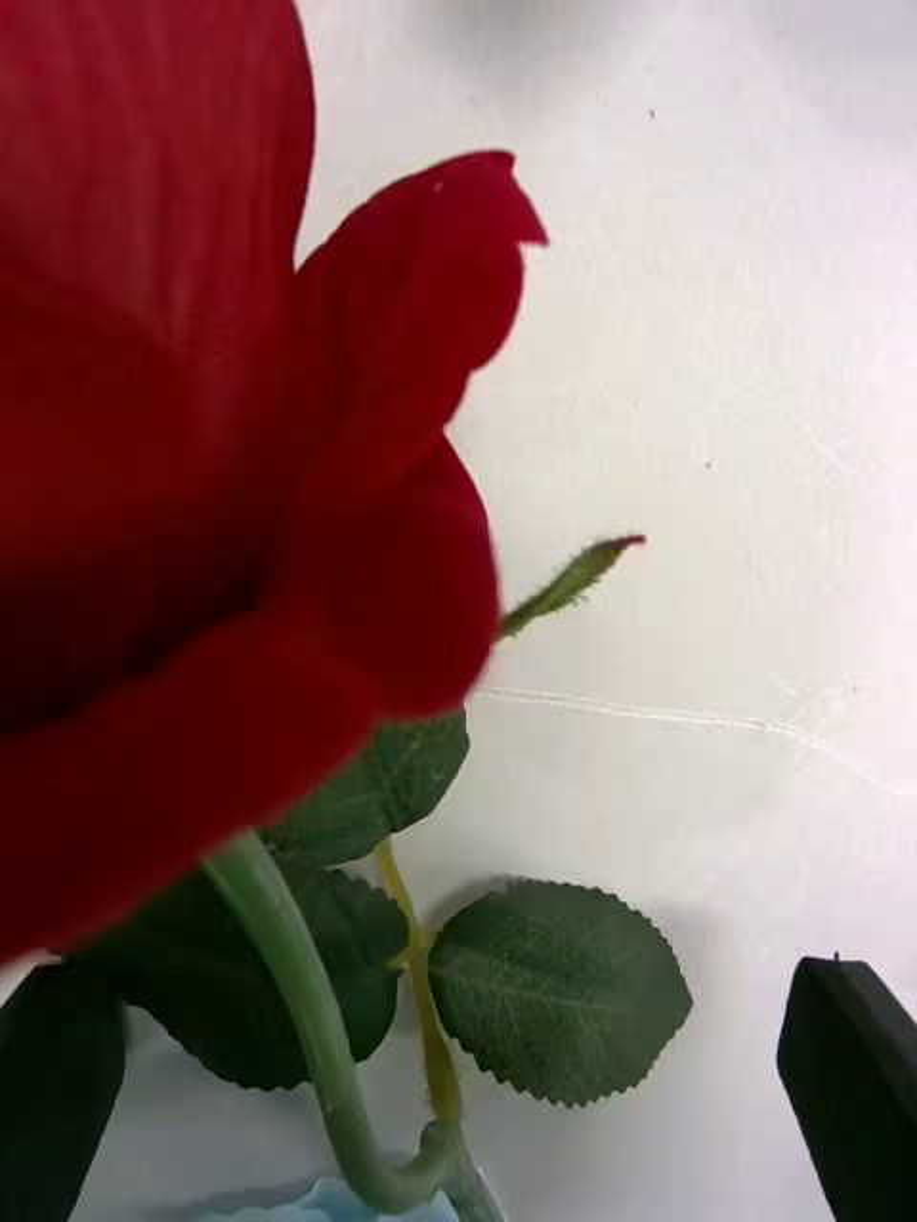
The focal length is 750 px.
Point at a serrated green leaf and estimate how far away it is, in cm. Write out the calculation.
Pixel: (558, 990)
Opposite edges: (491, 1074), (618, 897)
Size in the image = sqrt((618 - 491)^2 + (1074 - 897)^2) = 218 px
True size: about 3.5 cm
Distance = focal length * true size / size in the image = 750 * 3.5 / 218 = 12.0 cm
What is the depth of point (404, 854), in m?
0.11
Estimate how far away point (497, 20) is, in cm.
9.0
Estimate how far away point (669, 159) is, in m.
0.10
